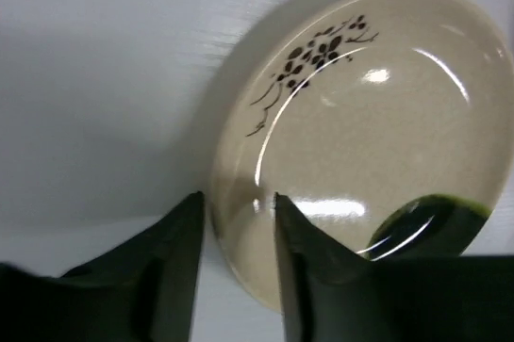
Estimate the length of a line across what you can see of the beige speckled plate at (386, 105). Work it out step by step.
Actual size ≈ 14.2 cm
Edges: (211, 202), (511, 59)
Size in the image = √((511 − 211)² + (202 − 59)²) = 332 px
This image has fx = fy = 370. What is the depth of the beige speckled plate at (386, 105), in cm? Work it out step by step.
Distance = focal length × actual size ÷ size in the image = 370 × 14.2 ÷ 332 = 15.8 cm
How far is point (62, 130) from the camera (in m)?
0.124
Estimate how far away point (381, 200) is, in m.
0.172
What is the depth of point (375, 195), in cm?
17.0
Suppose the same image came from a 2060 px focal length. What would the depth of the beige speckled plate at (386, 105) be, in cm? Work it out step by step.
Distance = focal length × actual size ÷ size in the image = 2060 × 14.2 ÷ 332 = 88.1 cm
